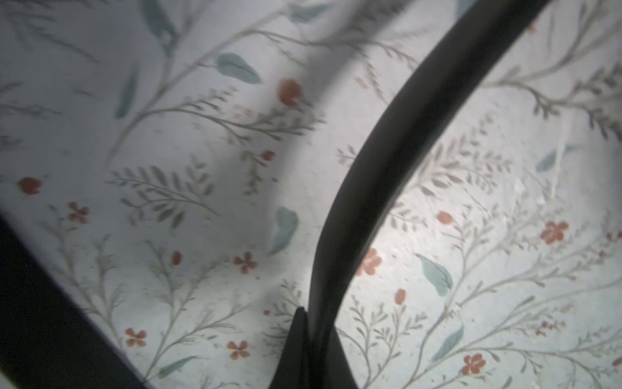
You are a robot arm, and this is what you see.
Input: Quick one: depth of the surface at 485,186? No need to be exact. Don't use digits.
Output: twelve centimetres
Input: How far back from the lens is the surface at 104,105? No need to be exact. Don't use digits.
Output: eleven centimetres
Input: What's the depth of the surface at 60,267 in this frame? No need to be exact. Don't use digits.
Output: twelve centimetres
Input: Check: the surface at 292,185 nearer than 5.1 centimetres to camera? Return a boolean.
Output: false
Input: the depth at the surface at 274,295? No need to be exact. Don't use digits.
Output: thirteen centimetres
